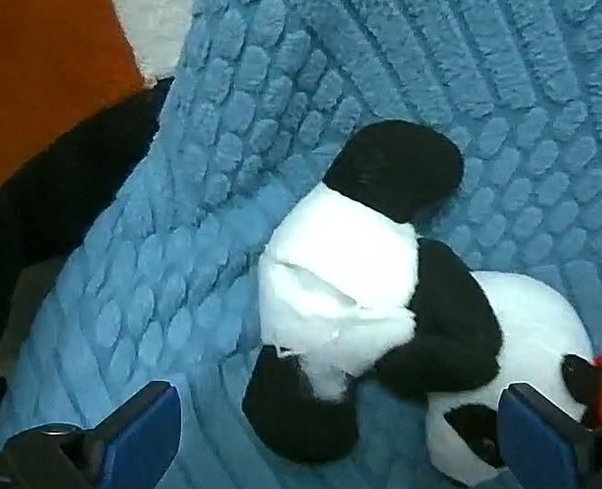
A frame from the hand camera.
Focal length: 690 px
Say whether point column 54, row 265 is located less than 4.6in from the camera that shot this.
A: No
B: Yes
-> A
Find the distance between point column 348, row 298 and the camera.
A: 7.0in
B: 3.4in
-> A
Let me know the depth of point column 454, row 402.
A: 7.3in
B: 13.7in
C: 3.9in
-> A
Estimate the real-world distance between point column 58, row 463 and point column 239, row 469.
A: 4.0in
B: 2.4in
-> A
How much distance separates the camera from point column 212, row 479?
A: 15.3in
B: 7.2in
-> B
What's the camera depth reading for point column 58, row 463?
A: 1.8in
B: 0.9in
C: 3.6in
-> C
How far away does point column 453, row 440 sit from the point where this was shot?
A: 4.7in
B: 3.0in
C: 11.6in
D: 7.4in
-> D
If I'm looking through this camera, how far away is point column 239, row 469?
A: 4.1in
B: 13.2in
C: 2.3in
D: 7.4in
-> D
